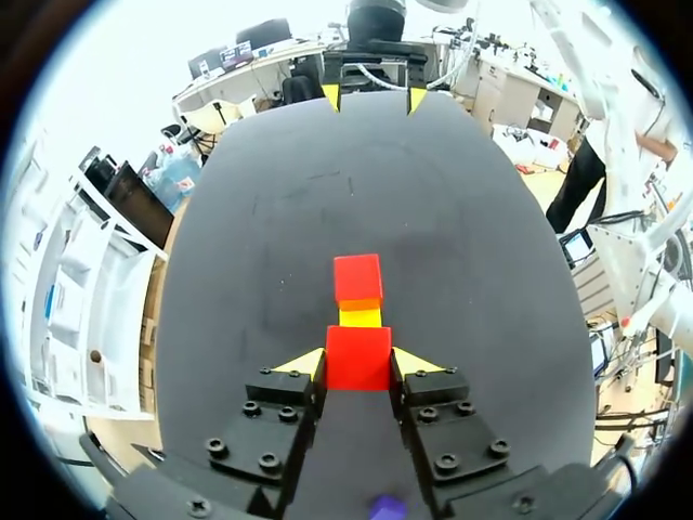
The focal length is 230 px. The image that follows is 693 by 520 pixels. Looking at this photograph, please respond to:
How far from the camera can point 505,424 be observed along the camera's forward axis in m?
0.18

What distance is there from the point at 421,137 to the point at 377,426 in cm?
49.2

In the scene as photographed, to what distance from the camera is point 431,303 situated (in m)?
0.26

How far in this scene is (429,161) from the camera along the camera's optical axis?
365mm

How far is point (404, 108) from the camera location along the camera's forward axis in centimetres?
46.4

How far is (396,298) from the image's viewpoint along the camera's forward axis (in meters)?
0.26

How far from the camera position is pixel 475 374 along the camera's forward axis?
0.21 meters

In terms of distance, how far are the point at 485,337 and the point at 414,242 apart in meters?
0.15

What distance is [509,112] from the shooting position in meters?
1.25

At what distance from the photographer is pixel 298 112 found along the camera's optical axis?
49.7 cm

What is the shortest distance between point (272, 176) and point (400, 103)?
0.39 metres

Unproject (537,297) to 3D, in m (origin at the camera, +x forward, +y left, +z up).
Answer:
(0.243, -0.252, -0.045)

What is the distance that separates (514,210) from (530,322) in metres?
0.19

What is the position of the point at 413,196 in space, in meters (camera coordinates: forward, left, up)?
(0.330, -0.085, 0.104)

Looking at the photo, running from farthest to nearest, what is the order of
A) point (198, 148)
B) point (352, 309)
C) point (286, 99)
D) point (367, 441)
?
point (286, 99), point (198, 148), point (367, 441), point (352, 309)

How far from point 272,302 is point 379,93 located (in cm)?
61.4

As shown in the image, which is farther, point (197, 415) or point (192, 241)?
point (192, 241)

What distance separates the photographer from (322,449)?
0.616ft

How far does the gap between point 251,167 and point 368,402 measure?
453 mm

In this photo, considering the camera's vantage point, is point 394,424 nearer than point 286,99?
Yes

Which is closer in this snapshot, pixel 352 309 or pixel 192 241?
pixel 352 309

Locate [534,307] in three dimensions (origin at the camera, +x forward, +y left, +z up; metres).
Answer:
(0.238, -0.241, -0.057)

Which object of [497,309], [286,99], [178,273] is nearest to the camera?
[497,309]
